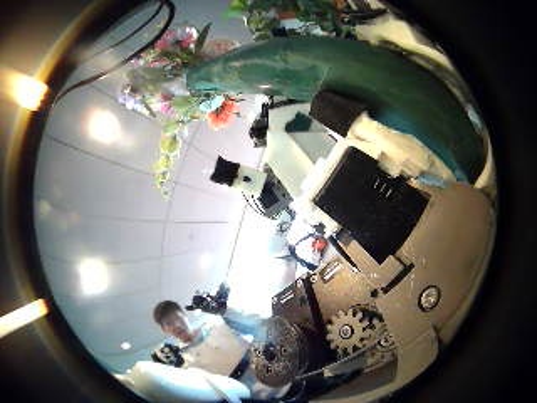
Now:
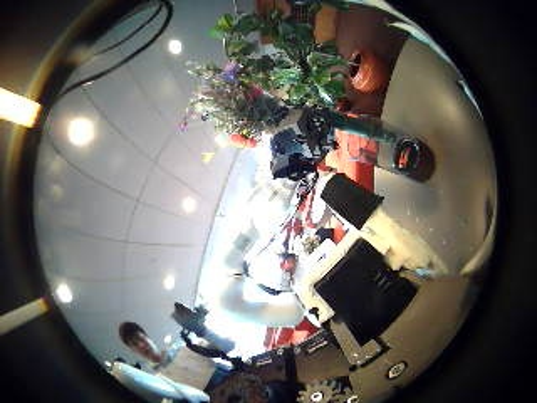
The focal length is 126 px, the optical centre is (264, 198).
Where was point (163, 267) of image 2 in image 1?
[203, 243]
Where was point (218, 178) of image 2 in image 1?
[254, 156]
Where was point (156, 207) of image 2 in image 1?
[196, 187]
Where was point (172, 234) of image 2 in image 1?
[211, 211]
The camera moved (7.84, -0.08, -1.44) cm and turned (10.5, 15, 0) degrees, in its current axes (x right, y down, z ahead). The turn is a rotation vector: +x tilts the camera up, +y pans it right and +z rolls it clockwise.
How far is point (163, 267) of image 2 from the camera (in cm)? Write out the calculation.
Same point in image 1: (203, 243)
Lens distortion: too large to triangulate
Estimated depth ≈ 161.0 cm
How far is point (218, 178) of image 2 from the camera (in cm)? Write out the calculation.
Same point in image 1: (254, 156)
Lens distortion: small
Without the rotation = (254, 156) rotated by (-10.5, -15, 0) degrees = (220, 179)
Disparity in x = 220 − 218 = 2 px, too small to triangulate
Estimated depth ≈ 314.0 cm
